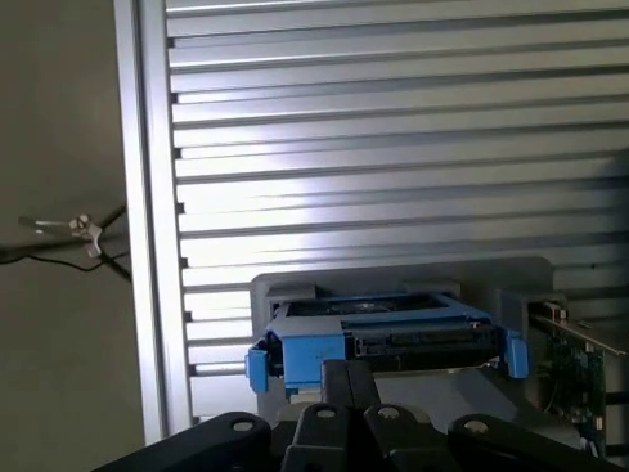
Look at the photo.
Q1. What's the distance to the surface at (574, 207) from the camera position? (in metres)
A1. around 0.372 m

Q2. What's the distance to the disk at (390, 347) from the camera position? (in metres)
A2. around 0.216 m

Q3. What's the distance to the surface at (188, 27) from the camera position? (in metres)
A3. around 0.367 m

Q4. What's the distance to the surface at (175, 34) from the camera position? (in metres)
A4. around 0.367 m

